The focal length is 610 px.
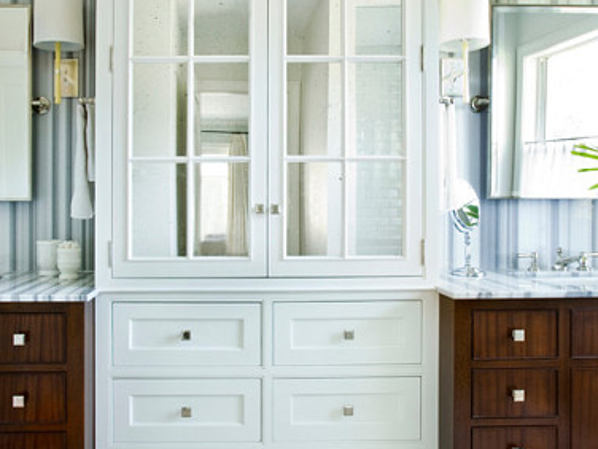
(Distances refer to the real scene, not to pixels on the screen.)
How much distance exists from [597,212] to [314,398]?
1.45 m

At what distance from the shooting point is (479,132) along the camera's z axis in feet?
8.33

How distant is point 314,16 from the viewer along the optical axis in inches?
84.6

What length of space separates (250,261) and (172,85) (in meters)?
0.67

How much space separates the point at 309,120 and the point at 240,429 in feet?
3.59

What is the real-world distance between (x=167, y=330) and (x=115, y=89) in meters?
0.85

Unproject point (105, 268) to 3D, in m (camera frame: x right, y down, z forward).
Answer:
(-0.66, 0.15, 2.18)

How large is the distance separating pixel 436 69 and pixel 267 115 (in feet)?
2.01

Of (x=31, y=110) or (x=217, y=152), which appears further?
(x=31, y=110)

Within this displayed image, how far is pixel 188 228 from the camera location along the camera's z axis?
217cm

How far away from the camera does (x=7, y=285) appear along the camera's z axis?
7.29ft

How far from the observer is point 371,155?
7.00 ft

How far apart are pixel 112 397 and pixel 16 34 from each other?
150 centimetres

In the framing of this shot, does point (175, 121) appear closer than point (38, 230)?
Yes

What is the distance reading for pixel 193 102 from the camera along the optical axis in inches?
85.4

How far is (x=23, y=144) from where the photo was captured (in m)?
2.58

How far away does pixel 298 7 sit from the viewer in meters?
2.15

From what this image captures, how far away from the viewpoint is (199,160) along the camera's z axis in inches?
85.1

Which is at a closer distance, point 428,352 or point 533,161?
point 428,352

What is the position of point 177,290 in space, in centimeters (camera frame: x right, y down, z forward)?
(-41, 23, 214)

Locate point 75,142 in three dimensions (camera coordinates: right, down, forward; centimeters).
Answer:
(-91, -34, 261)
